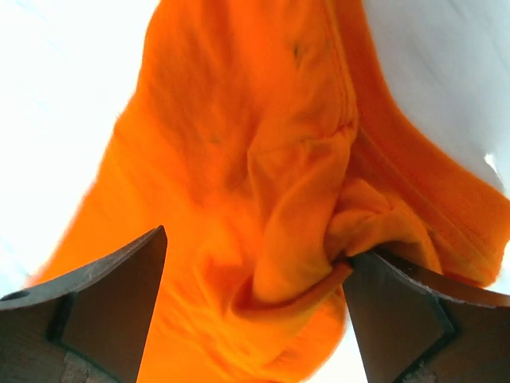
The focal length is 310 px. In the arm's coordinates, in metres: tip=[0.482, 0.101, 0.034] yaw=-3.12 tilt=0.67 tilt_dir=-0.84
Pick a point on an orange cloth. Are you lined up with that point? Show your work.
Orange cloth: pixel (263, 141)
Spot straight below the gripper: (261, 224)
Error right in the image: about 0.003 m
Error up in the image: about 0.045 m
Image right, in the arm's axes = (cos(yaw), sin(yaw)) = (cos(-3.12), sin(-3.12)) = (-1.000, -0.022)
Image up, in the arm's axes = (-sin(yaw), cos(yaw)) = (0.022, -1.000)
Move = error right * image right + error up * image up = 0.003 * (-1.000, -0.022) + 0.045 * (0.022, -1.000) = (-0.002, -0.045) m
Goal = tip + move = (0.482, 0.101) + (-0.002, -0.045) = (0.480, 0.056) m
Length of the move = sqrt((-0.002)^2 + (-0.045)^2) = 0.045 m
Lined up (within 0.02 m)? 0.045 >= 0.02, so no
